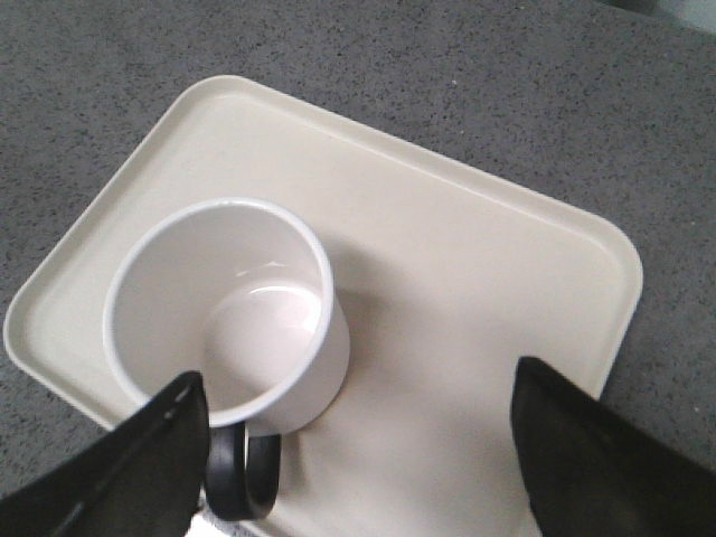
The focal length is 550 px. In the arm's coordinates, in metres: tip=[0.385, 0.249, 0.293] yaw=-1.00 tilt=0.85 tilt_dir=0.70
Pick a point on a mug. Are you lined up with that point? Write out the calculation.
Mug: pixel (222, 293)
Going straight down, the gripper lands at: (421, 484)
Gap right in the picture ≈ -0.102 m
Gap up in the picture ≈ 0.099 m
Picture right, in the arm's axes = (cos(yaw), sin(yaw)) = (cos(-1.00), sin(-1.00)) = (0.540, -0.841)
Picture up, in the arm's axes = (-sin(yaw), cos(yaw)) = (0.841, 0.540)
Move = gap right × picture right + gap up × picture up = -0.102 × (0.540, -0.841) + 0.099 × (0.841, 0.540) = (0.028, 0.139) m
Target = tip + move = (0.385, 0.249) + (0.028, 0.139) = (0.413, 0.388) m
Length of the move = √(0.028² + 0.139²) = 0.142 m
Lined up (within 0.02 m)? 0.142 ≥ 0.02, so no
